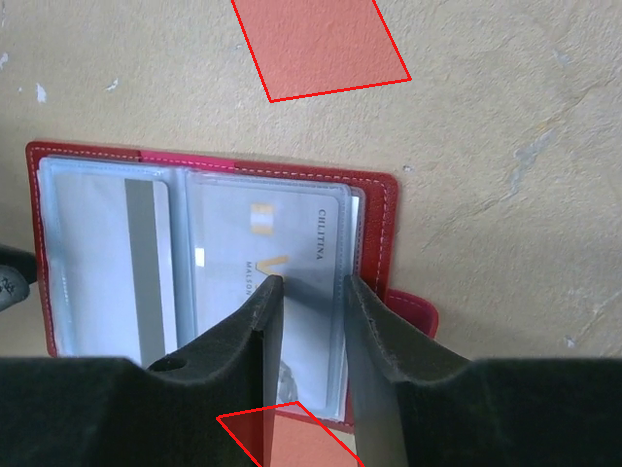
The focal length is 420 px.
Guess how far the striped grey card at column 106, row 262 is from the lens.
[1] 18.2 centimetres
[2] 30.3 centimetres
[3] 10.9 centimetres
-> 1
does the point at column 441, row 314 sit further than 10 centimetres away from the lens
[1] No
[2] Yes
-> 2
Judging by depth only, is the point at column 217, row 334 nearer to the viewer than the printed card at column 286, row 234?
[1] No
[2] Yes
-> 2
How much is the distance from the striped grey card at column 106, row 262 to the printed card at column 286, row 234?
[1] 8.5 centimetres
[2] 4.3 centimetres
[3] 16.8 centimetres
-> 1
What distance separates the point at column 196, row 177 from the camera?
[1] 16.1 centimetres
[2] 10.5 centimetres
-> 1
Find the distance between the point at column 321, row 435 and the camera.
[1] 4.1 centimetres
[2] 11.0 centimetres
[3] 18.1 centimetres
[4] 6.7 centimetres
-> 3
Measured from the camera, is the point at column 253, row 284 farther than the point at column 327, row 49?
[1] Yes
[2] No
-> 1
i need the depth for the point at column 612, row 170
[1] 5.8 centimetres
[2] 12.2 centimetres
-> 2
